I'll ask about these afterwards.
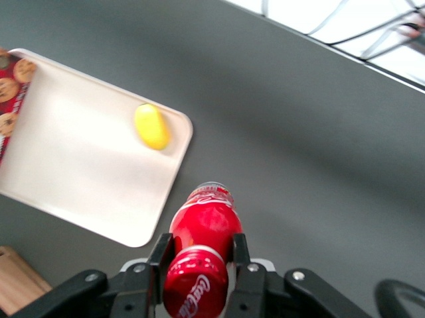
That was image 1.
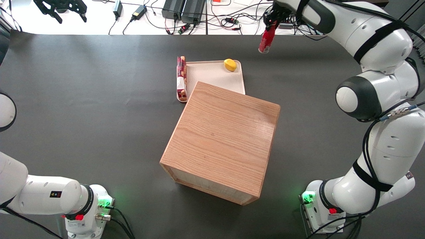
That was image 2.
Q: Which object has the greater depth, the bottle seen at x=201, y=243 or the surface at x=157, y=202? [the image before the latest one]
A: The surface at x=157, y=202
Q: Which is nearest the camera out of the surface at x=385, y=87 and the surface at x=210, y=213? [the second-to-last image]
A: The surface at x=210, y=213
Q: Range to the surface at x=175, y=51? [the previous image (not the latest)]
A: Approximately 467 mm
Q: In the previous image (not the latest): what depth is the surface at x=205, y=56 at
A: Approximately 465 mm
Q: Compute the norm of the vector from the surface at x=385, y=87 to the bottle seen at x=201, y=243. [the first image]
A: Approximately 480 mm
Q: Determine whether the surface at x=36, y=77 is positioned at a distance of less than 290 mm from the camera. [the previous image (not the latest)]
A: Nope
